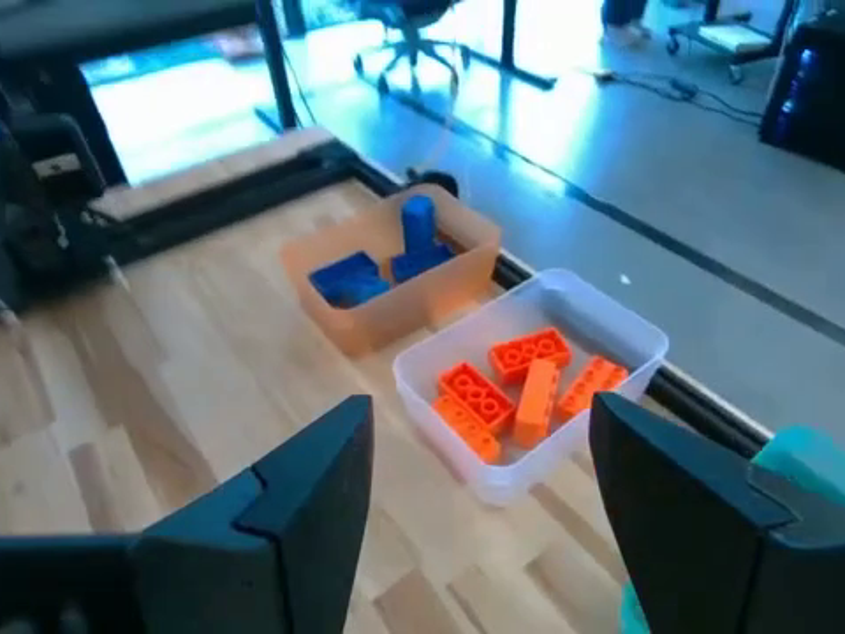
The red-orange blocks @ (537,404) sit 33.6cm from the gripper's fingertips.
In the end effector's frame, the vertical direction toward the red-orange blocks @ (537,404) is down.
